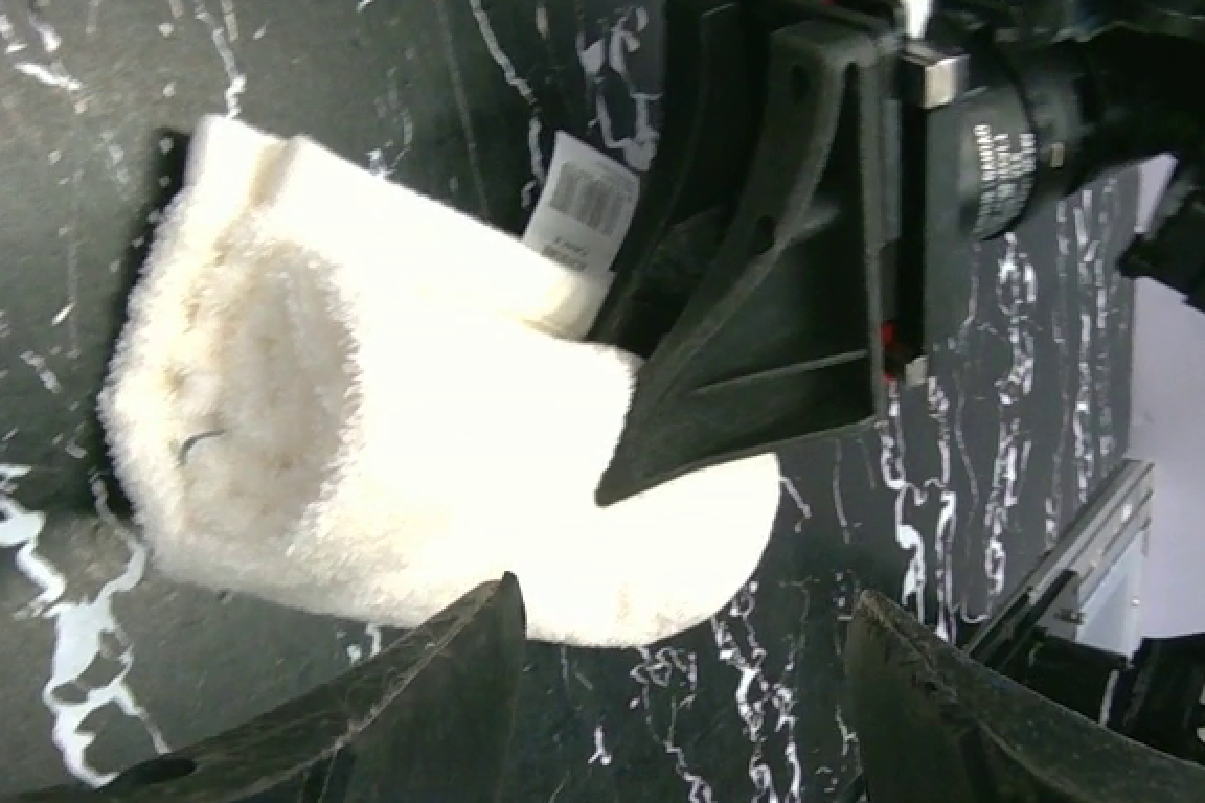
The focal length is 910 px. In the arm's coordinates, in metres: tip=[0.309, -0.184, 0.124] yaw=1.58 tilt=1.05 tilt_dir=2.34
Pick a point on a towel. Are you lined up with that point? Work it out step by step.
Towel: at (365, 406)
Where the gripper would land if it went straight down: (419, 523)
Error right in the image: about -0.011 m
Error up in the image: about 0.026 m
Image right, in the arm's axes = (cos(yaw), sin(yaw)) = (cos(1.58), sin(1.58)) = (-0.009, 1.000)
Image up, in the arm's axes = (-sin(yaw), cos(yaw)) = (-1.000, -0.009)
Move = error right * image right + error up * image up = -0.011 * (-0.009, 1.000) + 0.026 * (-1.000, -0.009) = (-0.026, -0.011) m
Target = tip + move = (0.309, -0.184) + (-0.026, -0.011) = (0.283, -0.195) m
Length of the move = sqrt((-0.026)^2 + (-0.011)^2) = 0.028 m
Lined up (within 0.02 m)? 0.028 >= 0.02, so no
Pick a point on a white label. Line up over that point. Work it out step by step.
White label: at (574, 233)
Where the gripper would land if it went straight down: (419, 523)
Error right in the image: about 0.082 m
Error up in the image: about 0.063 m
Image right, in the arm's axes = (cos(yaw), sin(yaw)) = (cos(1.58), sin(1.58)) = (-0.009, 1.000)
Image up, in the arm's axes = (-sin(yaw), cos(yaw)) = (-1.000, -0.009)
Move = error right * image right + error up * image up = 0.082 * (-0.009, 1.000) + 0.063 * (-1.000, -0.009) = (-0.064, 0.081) m
Target = tip + move = (0.309, -0.184) + (-0.064, 0.081) = (0.245, -0.103) m
Length of the move = sqrt((-0.064)^2 + 0.081^2) = 0.103 m
Already lined up (within 0.02 m)? 0.103 >= 0.02, so no
